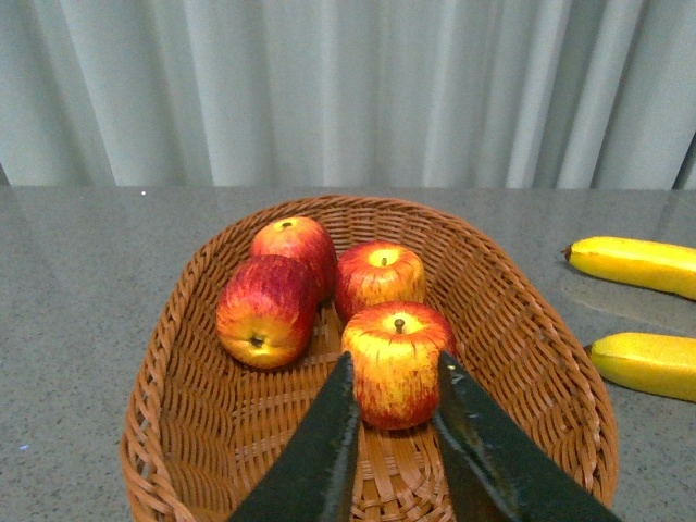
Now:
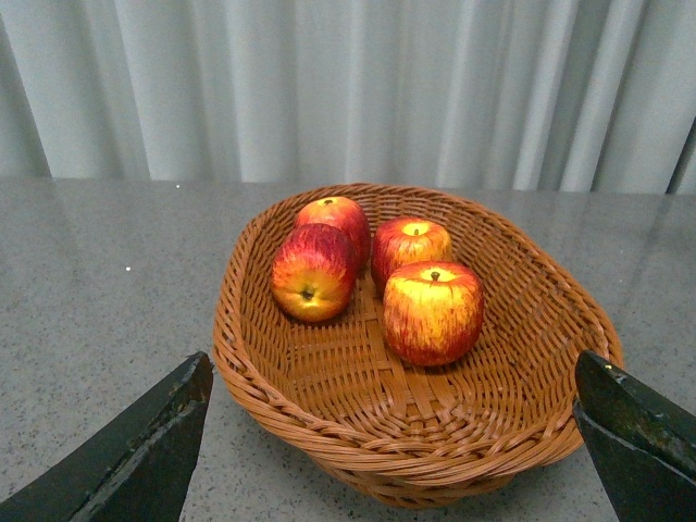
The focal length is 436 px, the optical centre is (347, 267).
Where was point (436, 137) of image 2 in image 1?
[421, 133]
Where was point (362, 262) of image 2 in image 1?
[326, 292]
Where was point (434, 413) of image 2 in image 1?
[394, 495]
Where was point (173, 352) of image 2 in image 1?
[108, 408]
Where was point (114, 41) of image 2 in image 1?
[64, 36]
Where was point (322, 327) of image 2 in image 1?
[277, 374]
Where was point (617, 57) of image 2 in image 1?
[618, 41]
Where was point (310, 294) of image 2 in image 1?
[260, 340]
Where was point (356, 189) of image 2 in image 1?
[325, 202]
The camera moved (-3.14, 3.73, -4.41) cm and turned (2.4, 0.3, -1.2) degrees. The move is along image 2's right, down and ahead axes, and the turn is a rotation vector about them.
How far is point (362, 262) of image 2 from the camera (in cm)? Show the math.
Match in image 1: (326, 292)
Lens distortion: small
With the camera's turn undone = (326, 292) rotated by (-2.4, -0.3, 1.2) degrees = (323, 310)
Disparity in y = 310 - 262 = 48 px
Pixels from centre = 310 - 267 = 43 px
Depth = (focal length · move down - pixels from centre · move ahead) / disparity = (436 · 3.73 - 43 · (-4.41)) / 48 = (1626.28 - (-189.63)) / 48 = 1815.91 / 48 = 37.8 cm
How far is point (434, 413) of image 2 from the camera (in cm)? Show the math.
Match in image 1: (394, 495)
Lens distortion: small
With the camera's turn undone = (394, 495) rotated by (-2.4, -0.3, 1.2) degrees = (388, 520)
Disparity in y = 520 - 413 = 107 px
Pixels from centre = 520 - 267 = 253 px
Depth = (focal length · move down - pixels from centre · move ahead) / disparity = (436 · 3.73 - 253 · (-4.41)) / 107 = (1626.28 - (-1115.73)) / 107 = 2742.01 / 107 = 25.6 cm
